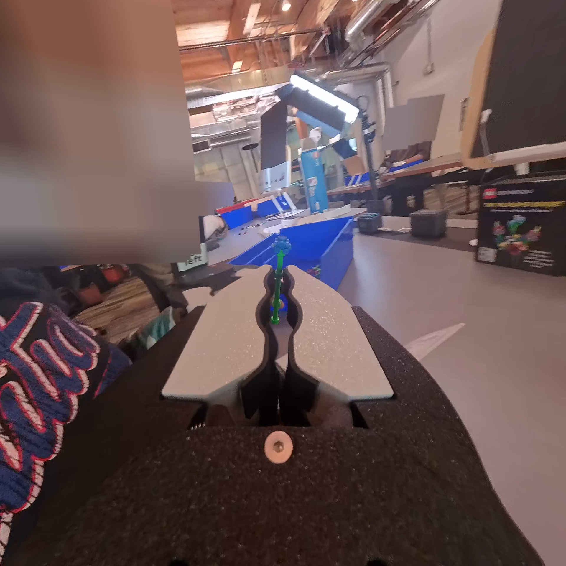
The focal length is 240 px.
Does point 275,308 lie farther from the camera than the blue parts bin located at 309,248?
no
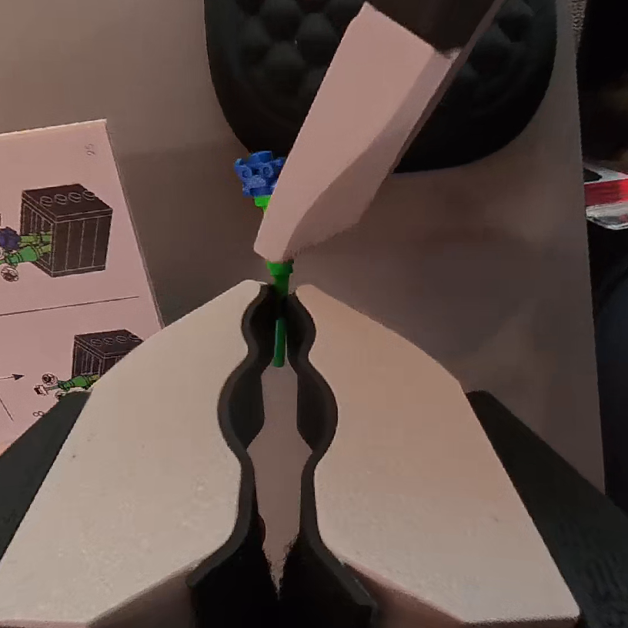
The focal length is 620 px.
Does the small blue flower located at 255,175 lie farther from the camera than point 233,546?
yes
